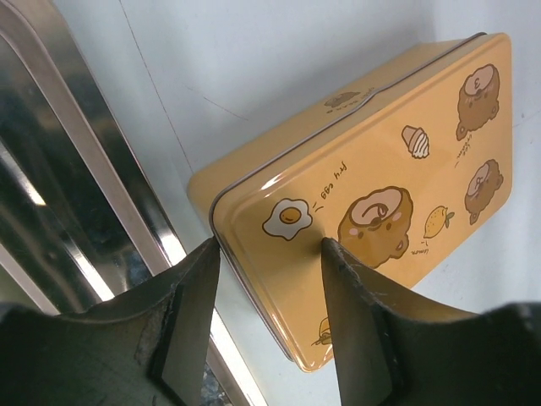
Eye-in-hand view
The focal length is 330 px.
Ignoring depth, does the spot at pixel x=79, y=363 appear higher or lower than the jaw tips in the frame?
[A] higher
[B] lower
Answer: B
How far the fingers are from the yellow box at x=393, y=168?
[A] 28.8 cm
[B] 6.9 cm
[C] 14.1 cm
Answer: B
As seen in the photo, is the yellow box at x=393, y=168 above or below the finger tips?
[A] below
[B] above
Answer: B
